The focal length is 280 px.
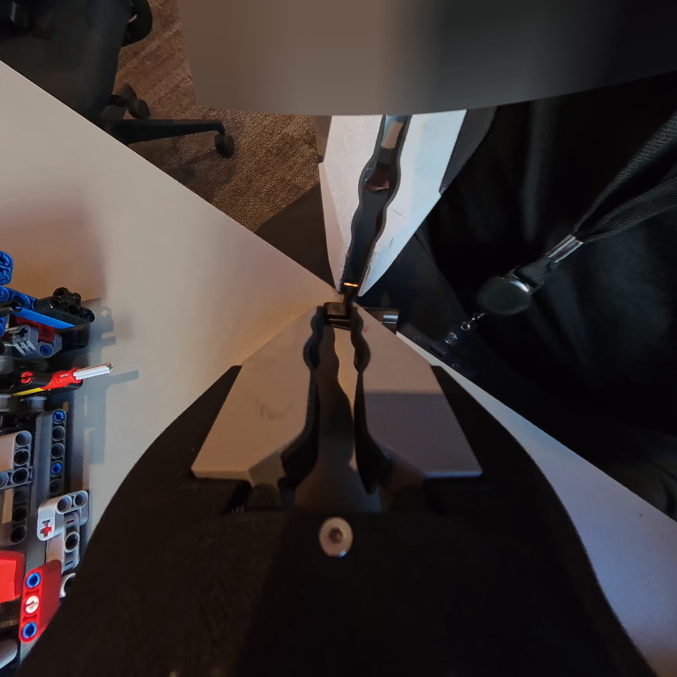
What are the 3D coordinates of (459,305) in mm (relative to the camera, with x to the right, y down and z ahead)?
(90, -25, 213)

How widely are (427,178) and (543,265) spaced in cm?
8.7

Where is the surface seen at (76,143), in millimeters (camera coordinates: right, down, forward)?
(-181, -135, 196)

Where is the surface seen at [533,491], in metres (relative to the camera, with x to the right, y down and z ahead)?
(0.041, 0.033, 0.060)

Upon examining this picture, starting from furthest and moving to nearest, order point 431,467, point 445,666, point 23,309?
point 23,309, point 431,467, point 445,666

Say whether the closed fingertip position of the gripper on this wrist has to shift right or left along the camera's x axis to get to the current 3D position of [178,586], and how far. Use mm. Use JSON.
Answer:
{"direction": "left", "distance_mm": 25}

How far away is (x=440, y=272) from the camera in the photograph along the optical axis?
0.701 ft

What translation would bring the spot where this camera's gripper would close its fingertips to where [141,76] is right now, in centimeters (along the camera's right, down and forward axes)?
(-83.3, -109.4, 104.9)

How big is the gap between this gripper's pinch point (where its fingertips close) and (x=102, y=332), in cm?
13.3

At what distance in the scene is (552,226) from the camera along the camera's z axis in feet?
0.532

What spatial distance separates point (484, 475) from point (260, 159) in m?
1.281

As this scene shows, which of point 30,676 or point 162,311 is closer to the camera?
point 30,676

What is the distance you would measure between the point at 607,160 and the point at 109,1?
0.990m

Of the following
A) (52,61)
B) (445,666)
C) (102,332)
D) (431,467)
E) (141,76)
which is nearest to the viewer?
(445,666)

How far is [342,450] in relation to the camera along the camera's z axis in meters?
0.140

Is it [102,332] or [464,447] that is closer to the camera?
[464,447]

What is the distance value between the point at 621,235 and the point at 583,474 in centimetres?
11.9

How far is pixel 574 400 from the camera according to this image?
0.205 m

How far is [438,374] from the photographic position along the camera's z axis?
9.2 centimetres

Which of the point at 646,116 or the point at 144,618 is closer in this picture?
the point at 144,618

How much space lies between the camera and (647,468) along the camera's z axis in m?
0.229

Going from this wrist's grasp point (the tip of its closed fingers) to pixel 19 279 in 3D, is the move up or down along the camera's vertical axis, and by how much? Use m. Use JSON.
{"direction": "up", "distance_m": 0.020}

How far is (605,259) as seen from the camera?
150 millimetres

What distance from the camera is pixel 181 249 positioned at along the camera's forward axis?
0.565 feet

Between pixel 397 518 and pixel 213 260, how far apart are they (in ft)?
0.543

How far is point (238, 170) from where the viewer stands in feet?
3.495

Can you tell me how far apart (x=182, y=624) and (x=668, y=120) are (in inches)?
8.78
